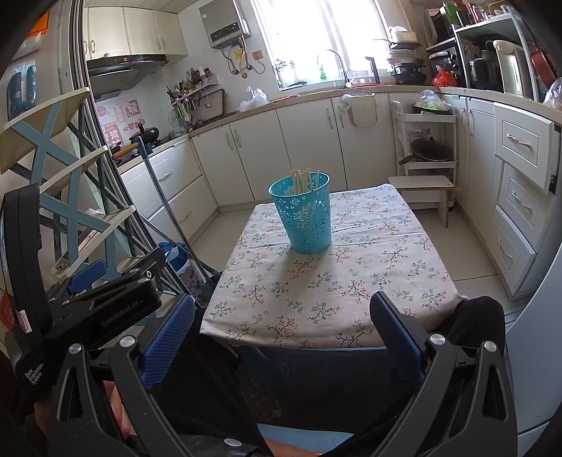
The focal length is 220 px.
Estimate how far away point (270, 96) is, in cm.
165.1
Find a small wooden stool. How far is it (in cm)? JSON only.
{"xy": [438, 181], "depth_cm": 94.3}
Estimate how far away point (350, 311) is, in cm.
34.2
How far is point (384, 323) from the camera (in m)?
0.094
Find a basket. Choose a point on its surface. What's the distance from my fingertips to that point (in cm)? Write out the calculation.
Where the fingertips would meet: at (284, 295), depth ~ 12.9 cm
Basket: at (305, 213), depth ~ 43.7 cm
Ahead = object depth - fingertip depth = 43.7 - 12.9 = 30.8 cm
Right of the fingertips ~ 4.5 cm
Down from the fingertips ~ -8.1 cm
Distance = sqrt(ahead**2 + right**2 + down**2) = sqrt(30.8**2 + 4.5**2 + (-8.1)**2) = 32.2 cm
